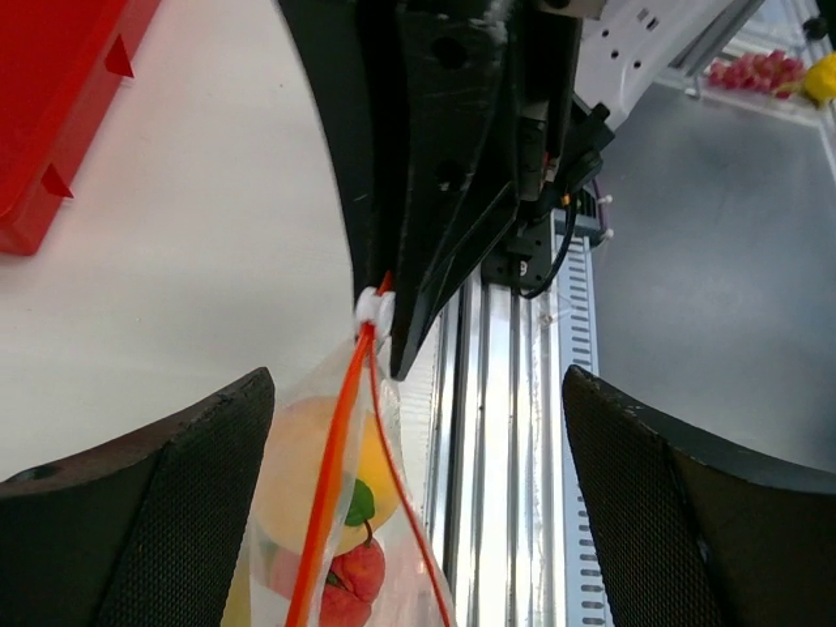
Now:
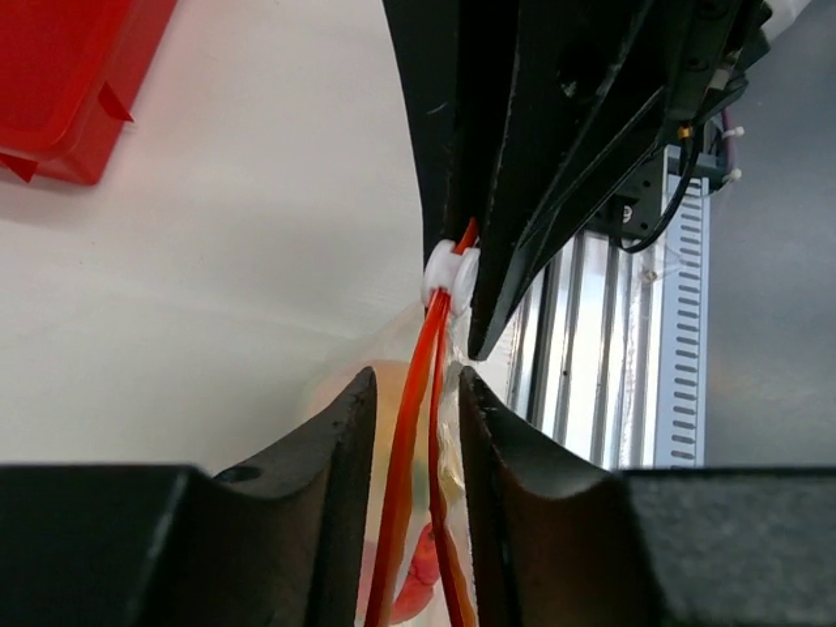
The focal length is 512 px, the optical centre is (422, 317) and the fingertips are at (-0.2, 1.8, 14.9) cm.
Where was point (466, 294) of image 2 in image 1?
[387, 325]
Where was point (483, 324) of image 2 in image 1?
[400, 349]
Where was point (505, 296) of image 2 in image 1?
[414, 328]
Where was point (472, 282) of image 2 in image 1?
[390, 316]
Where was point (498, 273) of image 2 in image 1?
[408, 310]
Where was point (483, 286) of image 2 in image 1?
[399, 320]
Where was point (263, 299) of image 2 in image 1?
[198, 358]
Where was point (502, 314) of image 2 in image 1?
[413, 342]
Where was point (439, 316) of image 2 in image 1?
[367, 342]
